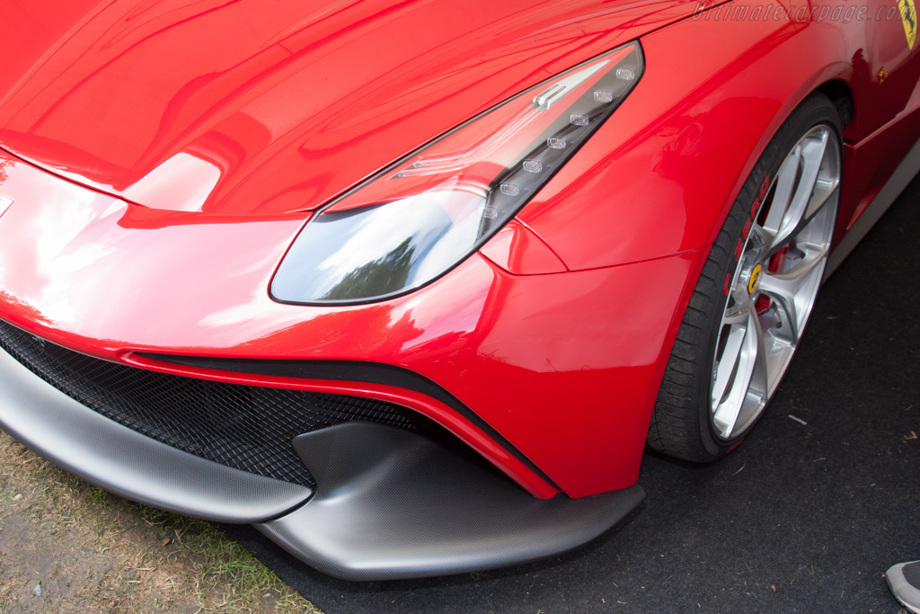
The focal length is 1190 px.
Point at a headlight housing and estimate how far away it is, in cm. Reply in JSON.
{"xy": [450, 191], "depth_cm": 165.8}
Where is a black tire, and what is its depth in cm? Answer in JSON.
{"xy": [711, 303], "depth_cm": 178.7}
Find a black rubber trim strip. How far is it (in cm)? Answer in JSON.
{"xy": [349, 374], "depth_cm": 159.3}
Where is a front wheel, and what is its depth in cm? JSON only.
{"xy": [753, 293], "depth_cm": 206.1}
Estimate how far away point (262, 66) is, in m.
1.879
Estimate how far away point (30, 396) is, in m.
1.858
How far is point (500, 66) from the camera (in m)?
1.787
